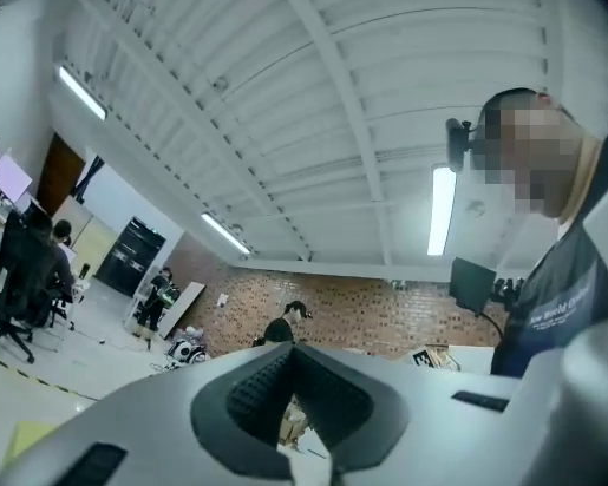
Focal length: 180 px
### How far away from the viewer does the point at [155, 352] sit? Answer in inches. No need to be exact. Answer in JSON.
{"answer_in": 90}

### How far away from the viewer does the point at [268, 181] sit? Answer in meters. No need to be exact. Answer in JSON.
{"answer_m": 2.34}

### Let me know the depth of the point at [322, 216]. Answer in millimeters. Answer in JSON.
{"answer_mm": 2629}

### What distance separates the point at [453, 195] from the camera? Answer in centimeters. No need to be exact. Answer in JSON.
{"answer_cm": 123}

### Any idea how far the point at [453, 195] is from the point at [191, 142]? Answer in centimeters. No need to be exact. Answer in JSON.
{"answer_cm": 303}

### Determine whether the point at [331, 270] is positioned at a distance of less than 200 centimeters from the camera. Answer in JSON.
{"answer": false}

